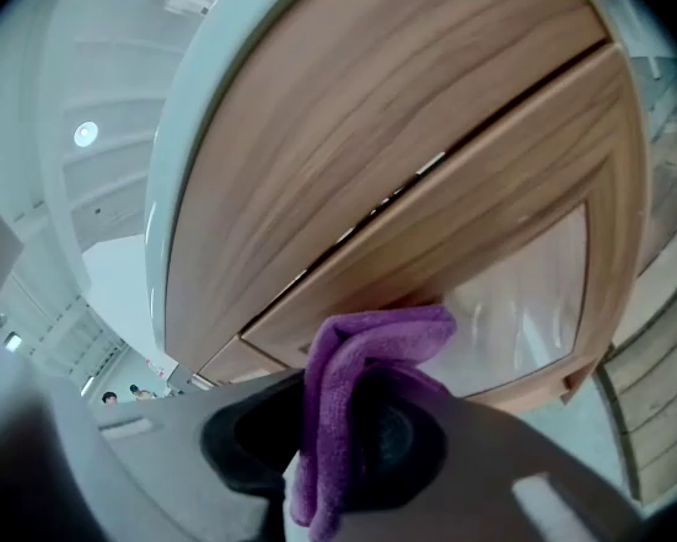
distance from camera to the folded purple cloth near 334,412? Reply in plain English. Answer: Estimated at 7.9 cm.
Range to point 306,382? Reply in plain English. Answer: The depth is 8.6 cm.
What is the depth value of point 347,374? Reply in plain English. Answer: It's about 8.5 cm away.
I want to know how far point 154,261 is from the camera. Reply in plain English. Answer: I'd say 10.7 cm.
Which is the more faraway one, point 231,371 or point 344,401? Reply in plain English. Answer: Point 231,371 is more distant.
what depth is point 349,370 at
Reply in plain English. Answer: Estimated at 8.6 cm.
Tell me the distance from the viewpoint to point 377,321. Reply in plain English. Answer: About 9.8 cm.
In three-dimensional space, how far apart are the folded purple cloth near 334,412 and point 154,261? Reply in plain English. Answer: Straight line: 16.6 cm.
